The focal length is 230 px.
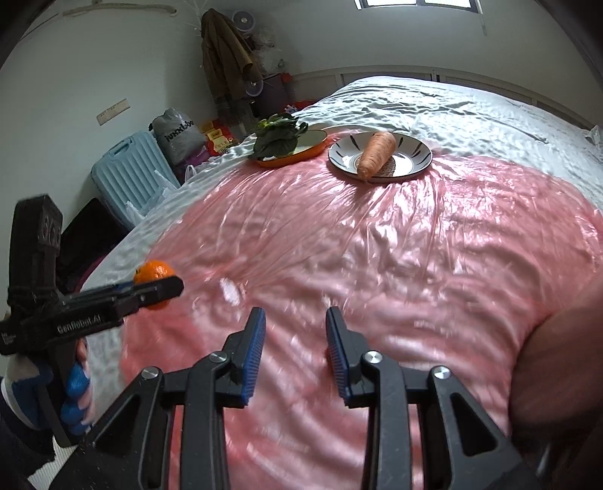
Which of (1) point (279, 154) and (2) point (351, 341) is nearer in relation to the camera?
(2) point (351, 341)

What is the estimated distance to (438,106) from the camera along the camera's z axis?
0.539m

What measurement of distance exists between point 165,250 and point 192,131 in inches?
52.68

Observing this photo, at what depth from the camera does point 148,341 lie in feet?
0.740

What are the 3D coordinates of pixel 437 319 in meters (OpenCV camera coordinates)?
(0.125, 0.058, 0.170)

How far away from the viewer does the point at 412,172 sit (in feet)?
1.027

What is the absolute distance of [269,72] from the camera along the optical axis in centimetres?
160.2

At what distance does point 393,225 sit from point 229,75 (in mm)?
1718

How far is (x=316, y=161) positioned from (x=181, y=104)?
63.63 inches

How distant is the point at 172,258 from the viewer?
0.323 m

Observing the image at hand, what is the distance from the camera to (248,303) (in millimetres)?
248

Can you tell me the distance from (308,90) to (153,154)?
4.899 feet

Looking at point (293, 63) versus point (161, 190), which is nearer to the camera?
point (161, 190)

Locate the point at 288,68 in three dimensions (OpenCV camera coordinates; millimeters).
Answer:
(-62, -1740, 1683)

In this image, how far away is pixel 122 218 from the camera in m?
1.113

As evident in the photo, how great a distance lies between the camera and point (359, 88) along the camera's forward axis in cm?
82.3

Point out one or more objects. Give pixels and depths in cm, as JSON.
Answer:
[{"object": "blue suitcase", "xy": [132, 173], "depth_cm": 107.8}, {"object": "orange", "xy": [153, 271], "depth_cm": 16.8}]

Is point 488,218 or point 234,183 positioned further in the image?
point 234,183
